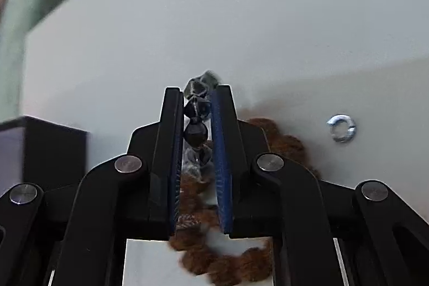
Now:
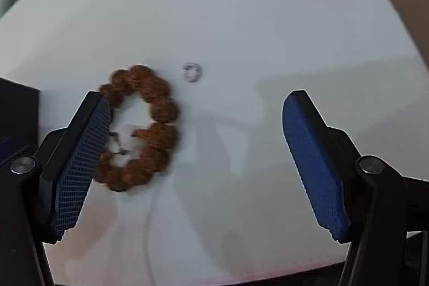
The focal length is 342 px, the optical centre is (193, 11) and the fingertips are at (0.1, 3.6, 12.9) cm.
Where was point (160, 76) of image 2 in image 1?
[293, 134]
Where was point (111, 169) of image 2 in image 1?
[210, 252]
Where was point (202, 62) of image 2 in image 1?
[357, 116]
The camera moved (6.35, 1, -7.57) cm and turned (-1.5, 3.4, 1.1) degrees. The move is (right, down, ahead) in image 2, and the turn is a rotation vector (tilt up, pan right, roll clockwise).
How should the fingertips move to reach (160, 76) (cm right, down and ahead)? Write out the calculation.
Same point in image 1: (293, 134)
Lens distortion: noticeable, but triangulation still works here
Corrected for the turn = (293, 134) rotated by (1.5, -3.4, -1.1) degrees = (273, 120)
Disparity in x = 273 - 160 = 113 px
Pixels from centre = 273 - 193 = 80 px
Depth = (focal length * move right - pixels from centre * move ahead) / disparity = (342 * 6.35 - 80 * (-7.57)) / 113 = (2171.7 - (-605.6)) / 113 = 2777.3 / 113 = 24.6 cm
Right of the camera = (x - centre x) * depth / focal length = (160 - 193) * 24.6 / 342 = -2.4 cm
Down from the camera = (y - centre y) * depth / focal length = (76 - 11) * 24.6 / 342 = 4.7 cm
Offset = (right, down, depth) - fingertips = (-2.4, 4.7, 24.6) - (0.1, 3.6, 12.9) = (-2.5, 1.1, 11.7) cm
If I closed now, would that point be between the fingertips? no
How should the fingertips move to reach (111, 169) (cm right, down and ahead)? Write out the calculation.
Same point in image 1: (210, 252)
Lens distortion: too large to triangulate
Estimated depth ≈ 22.2 cm
Right of the camera ≈ -5.9 cm
Down from the camera ≈ 11.3 cm
Offset = (right, down, depth) - fingertips = (-5.9, 11.3, 22.2) - (0.1, 3.6, 12.9) = (-6.0, 7.7, 9.3) cm
If I closed now, would that point be between the fingertips? no
